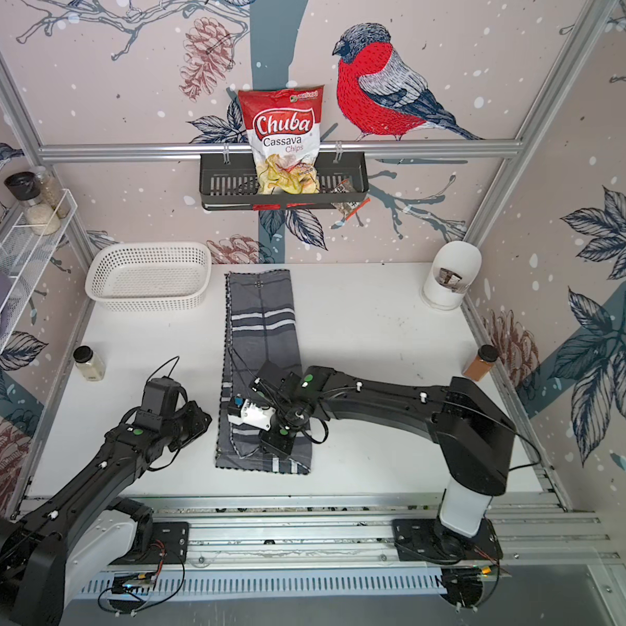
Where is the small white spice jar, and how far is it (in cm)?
(89, 364), 93.1 cm
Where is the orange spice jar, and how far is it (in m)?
(484, 362), 0.917 m
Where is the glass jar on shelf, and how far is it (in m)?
(50, 189), 0.862 m
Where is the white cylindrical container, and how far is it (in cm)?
(456, 264), 107.9 cm
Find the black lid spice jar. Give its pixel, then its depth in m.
(25, 185), 0.791 m
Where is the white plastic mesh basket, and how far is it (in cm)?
(147, 276), 122.6 cm
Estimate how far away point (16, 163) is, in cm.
90.6
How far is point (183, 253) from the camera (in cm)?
123.0
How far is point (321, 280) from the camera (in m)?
1.22
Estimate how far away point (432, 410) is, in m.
0.49
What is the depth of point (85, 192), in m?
1.08
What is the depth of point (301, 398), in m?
0.61
